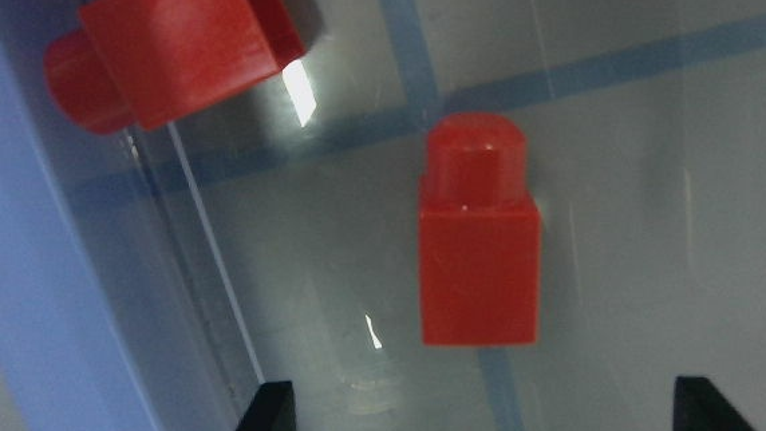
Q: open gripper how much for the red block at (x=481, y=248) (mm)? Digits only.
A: 31
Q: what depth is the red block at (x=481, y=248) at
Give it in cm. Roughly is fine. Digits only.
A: 16
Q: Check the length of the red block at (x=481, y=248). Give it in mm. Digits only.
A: 62
